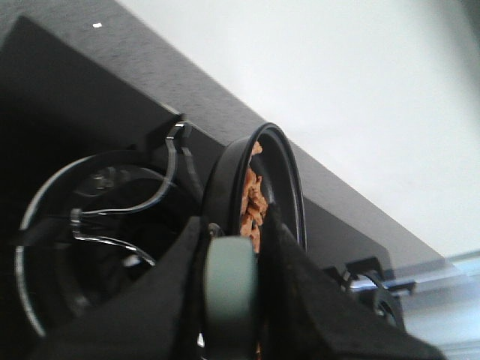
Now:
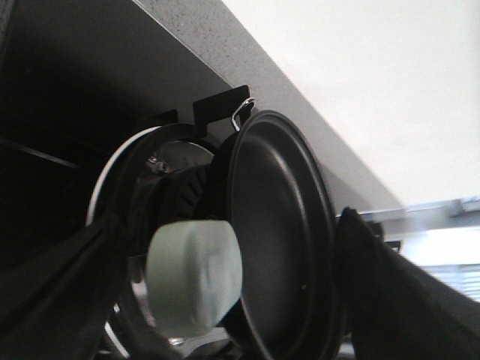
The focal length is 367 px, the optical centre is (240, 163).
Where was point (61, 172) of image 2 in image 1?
[10, 184]
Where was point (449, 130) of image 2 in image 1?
[450, 163]
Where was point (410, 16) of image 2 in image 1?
[358, 54]
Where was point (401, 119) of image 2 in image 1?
[394, 156]
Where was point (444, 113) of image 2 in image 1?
[435, 145]
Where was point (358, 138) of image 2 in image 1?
[360, 180]
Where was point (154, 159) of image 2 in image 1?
[99, 177]
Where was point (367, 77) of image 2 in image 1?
[342, 115]
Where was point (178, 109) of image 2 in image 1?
[137, 144]
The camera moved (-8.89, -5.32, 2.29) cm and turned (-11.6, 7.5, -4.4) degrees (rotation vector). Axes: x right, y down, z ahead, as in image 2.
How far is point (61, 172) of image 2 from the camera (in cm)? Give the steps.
Match in image 1: (10, 184)
Lens distortion: small
Without the rotation = (10, 184) rotated by (11.6, -7.5, 4.4) degrees = (-66, 86)
Disparity in x = -66 - 61 = -127 px
Pixels from centre = -66 - 240 = -306 px
Depth = (focal length · move right - pixels from centre · move ahead) / disparity = (367 · (-8.89) - (-306) · 2.29) / (-127) = (-3262.63 - (-700.74)) / (-127) = -2561.89 / (-127) = 20.2 cm
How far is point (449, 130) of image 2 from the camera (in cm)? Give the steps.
Match in image 1: (450, 163)
Lens distortion: small
Without the rotation = (450, 163) rotated by (11.6, -7.5, 4.4) degrees = (395, 104)
Disparity in x = 395 - 449 = -54 px
Pixels from centre = 395 - 240 = 155 px
Depth = (focal length · move right - pixels from centre · move ahead) / disparity = (367 · (-8.89) - 155 · 2.29) / (-54) = (-3262.63 - 354.95) / (-54) = -3617.58 / (-54) = 67.0 cm
